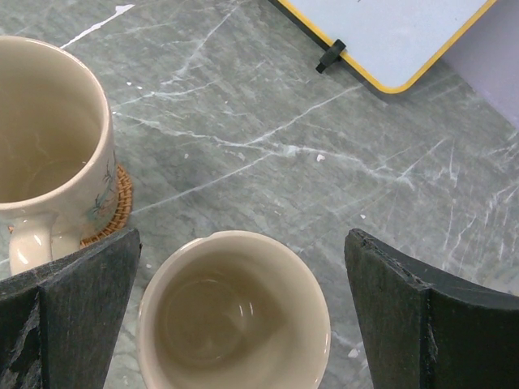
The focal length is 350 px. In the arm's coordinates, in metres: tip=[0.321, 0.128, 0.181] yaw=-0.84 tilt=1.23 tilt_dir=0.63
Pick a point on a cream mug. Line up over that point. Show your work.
Cream mug: pixel (233, 327)
Spot straight below the gripper: (224, 254)
Gap right in the image ≈ 0.028 m
Gap up in the image ≈ -0.039 m
Image right, in the arm's axes = (cos(yaw), sin(yaw)) = (cos(-0.84), sin(-0.84)) = (0.667, -0.745)
Image up, in the arm's axes = (-sin(yaw), cos(yaw)) = (0.745, 0.667)
Move = gap right · image right + gap up · image up = 0.028 · (0.667, -0.745) + (-0.039) · (0.745, 0.667) = (-0.010, -0.047) m
Goal = tip + move = (0.321, 0.128) + (-0.010, -0.047) = (0.311, 0.081) m
Distance to move = √((-0.010)² + (-0.047)²) = 0.048 m
Lined up to begin with (within 0.02 m)? 0.048 ≥ 0.02, so no
